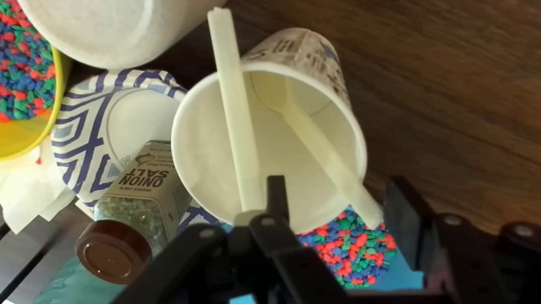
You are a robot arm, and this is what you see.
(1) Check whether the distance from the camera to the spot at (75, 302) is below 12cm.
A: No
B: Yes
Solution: A
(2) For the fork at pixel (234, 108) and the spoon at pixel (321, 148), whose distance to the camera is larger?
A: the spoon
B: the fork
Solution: A
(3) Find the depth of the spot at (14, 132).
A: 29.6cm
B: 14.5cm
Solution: A
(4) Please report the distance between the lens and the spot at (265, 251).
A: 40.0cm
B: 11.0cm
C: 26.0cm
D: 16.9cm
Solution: B
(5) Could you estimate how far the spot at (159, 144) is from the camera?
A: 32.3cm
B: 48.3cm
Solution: A
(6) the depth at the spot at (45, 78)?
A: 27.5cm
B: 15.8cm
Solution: A
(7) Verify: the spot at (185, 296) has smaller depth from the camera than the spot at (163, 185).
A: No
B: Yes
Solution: B
